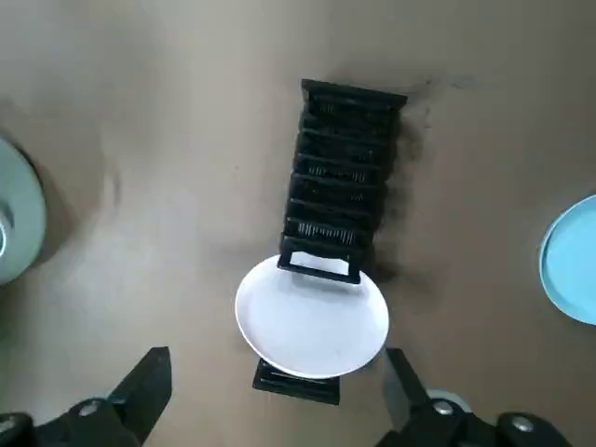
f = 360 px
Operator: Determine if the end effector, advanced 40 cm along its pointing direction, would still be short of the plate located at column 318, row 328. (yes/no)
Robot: No
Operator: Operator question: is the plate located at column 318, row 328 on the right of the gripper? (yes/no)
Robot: Yes
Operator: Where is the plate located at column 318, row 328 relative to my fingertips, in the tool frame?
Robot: 3.0 cm to the right; 10.4 cm down; 27.4 cm forward
